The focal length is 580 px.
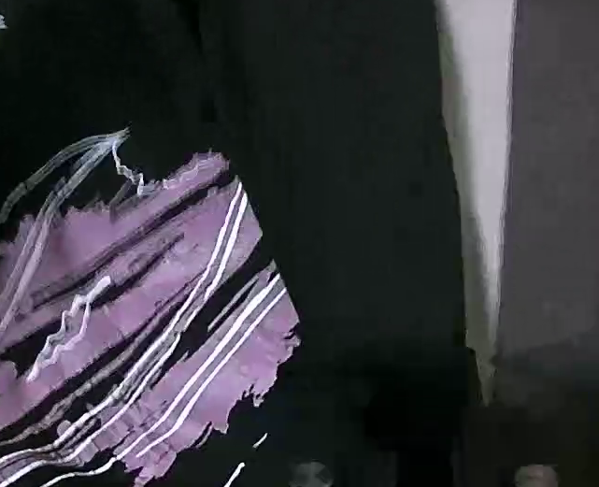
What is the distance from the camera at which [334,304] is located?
135mm

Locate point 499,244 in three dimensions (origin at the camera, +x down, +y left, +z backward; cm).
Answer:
(0.0, -4.9, -13.7)

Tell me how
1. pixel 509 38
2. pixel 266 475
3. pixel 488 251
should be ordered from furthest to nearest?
pixel 509 38 > pixel 488 251 > pixel 266 475

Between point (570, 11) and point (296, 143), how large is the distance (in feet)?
0.330

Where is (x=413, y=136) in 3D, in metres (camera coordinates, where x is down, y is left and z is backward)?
(-0.026, -0.027, -0.135)

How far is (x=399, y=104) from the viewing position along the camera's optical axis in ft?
0.449

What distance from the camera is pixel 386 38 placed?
140mm

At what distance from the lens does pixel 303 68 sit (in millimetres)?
143

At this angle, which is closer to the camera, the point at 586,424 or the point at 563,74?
the point at 586,424

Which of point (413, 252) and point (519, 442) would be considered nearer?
point (519, 442)

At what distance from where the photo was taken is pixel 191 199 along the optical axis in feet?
0.545

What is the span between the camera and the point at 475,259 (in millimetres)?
138

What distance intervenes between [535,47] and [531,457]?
0.127m

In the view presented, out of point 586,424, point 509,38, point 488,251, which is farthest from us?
point 509,38

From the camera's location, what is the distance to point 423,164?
13.4 centimetres

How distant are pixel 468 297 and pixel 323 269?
0.036m

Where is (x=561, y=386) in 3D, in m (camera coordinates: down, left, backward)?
(0.033, -0.058, -0.119)

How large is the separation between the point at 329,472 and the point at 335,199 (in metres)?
0.072

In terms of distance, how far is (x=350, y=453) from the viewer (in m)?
0.086

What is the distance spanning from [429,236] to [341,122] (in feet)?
0.116

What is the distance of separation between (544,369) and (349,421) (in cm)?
5.5

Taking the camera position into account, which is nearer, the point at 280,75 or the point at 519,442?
the point at 519,442

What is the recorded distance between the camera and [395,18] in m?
0.141
